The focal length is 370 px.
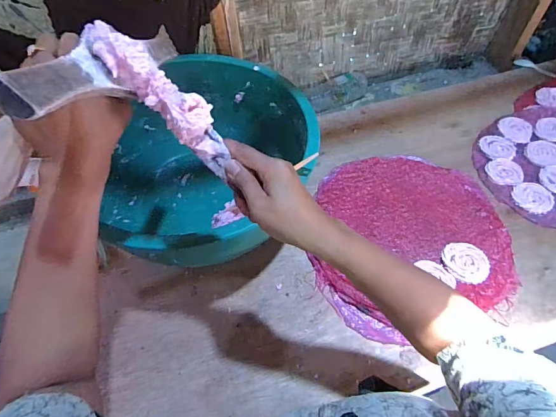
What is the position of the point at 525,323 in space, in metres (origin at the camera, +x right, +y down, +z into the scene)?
(0.427, 0.199, 0.606)

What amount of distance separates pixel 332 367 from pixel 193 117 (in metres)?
0.444

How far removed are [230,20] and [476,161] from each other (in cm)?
63.2

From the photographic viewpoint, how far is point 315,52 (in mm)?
993

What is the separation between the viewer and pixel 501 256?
0.661 m

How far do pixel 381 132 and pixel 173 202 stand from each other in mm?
520

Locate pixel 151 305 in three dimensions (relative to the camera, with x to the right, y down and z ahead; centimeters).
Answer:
(-22.0, 17.1, 66.0)

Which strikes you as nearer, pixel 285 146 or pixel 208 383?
pixel 208 383

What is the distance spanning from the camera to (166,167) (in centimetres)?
84.0

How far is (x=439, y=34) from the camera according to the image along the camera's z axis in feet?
3.475

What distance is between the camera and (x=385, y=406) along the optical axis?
337 millimetres

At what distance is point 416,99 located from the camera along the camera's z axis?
95.7 cm

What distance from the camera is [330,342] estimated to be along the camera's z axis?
60.2cm

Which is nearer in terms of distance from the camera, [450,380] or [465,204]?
[450,380]

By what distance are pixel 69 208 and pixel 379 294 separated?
0.310m

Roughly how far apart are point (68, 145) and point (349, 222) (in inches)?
20.56

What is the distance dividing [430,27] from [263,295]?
0.905 metres

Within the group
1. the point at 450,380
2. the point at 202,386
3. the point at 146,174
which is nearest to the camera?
the point at 450,380

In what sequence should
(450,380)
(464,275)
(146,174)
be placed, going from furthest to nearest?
1. (146,174)
2. (464,275)
3. (450,380)

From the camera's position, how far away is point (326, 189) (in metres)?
0.775

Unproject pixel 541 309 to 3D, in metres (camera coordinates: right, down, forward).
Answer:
(0.470, 0.181, 0.623)

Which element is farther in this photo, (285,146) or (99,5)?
(285,146)

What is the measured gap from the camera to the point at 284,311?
64.1 centimetres
